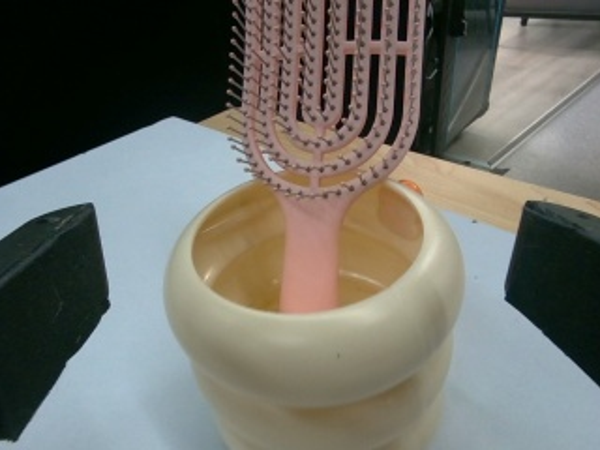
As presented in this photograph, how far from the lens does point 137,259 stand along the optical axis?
0.960 ft

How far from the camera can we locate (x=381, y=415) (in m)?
0.127

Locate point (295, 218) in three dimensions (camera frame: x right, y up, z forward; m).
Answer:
(-0.002, 0.002, 0.154)

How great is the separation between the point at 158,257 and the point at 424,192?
22.5cm

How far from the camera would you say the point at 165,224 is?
0.327m

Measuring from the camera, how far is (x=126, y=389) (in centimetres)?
20.6

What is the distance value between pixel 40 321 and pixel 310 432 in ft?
0.295

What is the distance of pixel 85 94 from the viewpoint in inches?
20.28

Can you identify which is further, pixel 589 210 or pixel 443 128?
pixel 443 128

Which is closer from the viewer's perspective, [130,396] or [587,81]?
[130,396]

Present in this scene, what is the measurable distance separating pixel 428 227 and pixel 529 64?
118.39 inches

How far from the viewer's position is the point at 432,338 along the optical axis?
120mm

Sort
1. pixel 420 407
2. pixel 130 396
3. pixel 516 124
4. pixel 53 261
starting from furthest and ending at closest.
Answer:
pixel 516 124 > pixel 130 396 > pixel 420 407 > pixel 53 261

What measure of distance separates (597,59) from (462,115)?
1475 millimetres

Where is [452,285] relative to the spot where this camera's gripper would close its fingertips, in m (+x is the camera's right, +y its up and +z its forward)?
(0.043, -0.012, 0.012)

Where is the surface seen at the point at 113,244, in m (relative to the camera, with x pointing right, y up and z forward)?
(-0.146, -0.015, 0.310)

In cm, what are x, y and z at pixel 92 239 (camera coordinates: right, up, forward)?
(-4.3, -0.3, 8.3)

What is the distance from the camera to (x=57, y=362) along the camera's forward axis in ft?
0.234

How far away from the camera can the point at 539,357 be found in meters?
0.201

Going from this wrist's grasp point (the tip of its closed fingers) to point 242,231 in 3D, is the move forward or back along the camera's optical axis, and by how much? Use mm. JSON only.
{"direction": "forward", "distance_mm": 59}

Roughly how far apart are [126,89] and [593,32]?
353.4cm

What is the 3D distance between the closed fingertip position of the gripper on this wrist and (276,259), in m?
0.080

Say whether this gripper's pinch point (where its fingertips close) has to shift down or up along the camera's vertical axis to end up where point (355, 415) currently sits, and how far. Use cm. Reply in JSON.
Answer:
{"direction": "down", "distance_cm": 5.1}

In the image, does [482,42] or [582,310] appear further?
[482,42]

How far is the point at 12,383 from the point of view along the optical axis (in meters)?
0.060

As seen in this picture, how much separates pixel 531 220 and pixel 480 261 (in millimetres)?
181

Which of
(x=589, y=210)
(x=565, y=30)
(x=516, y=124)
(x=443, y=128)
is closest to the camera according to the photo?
(x=589, y=210)
